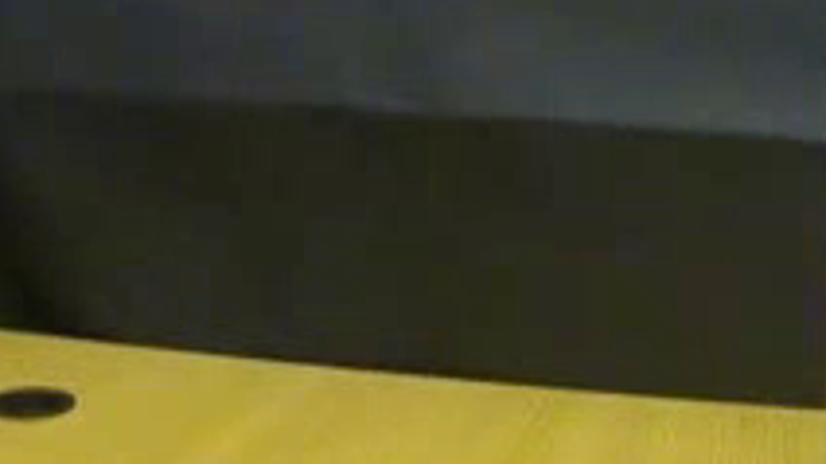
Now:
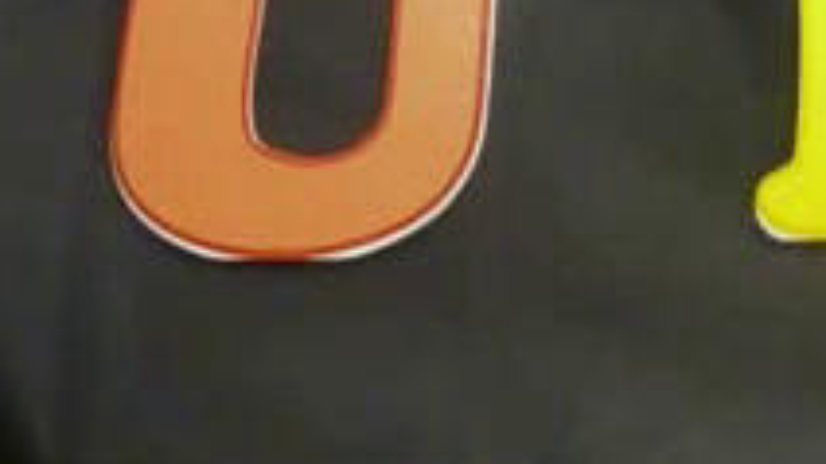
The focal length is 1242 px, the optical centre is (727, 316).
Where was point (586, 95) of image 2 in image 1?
out of view
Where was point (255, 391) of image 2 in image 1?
[146, 31]
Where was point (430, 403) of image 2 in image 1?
[305, 43]
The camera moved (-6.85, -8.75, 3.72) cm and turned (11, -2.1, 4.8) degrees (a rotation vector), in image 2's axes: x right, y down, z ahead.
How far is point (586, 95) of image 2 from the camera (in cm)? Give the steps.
Match in image 1: out of view, so can't triangulate
Depth ≈ 76.0 cm
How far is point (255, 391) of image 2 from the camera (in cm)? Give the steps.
Match in image 1: (146, 31)
Lens distortion: too large to triangulate
Depth ≈ 72.4 cm
